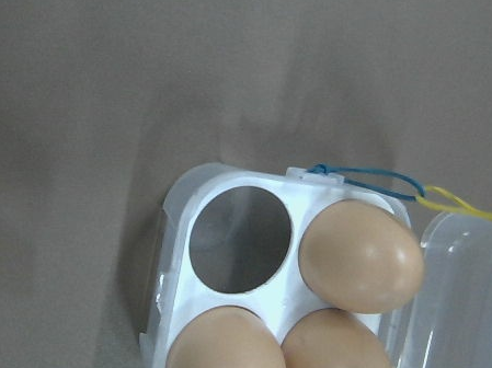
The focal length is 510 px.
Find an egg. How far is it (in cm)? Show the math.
Location: (225, 365)
Edges: (167, 360), (283, 360)
Size in the image = 283 - 167 = 116 px
Real size ~ 4.2 cm
Depth = focal length * real size / size in the image = 510 * 4.2 / 116 = 18.5 cm
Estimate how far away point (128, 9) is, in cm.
19.5
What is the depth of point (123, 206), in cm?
20.4
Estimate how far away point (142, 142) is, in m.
0.20
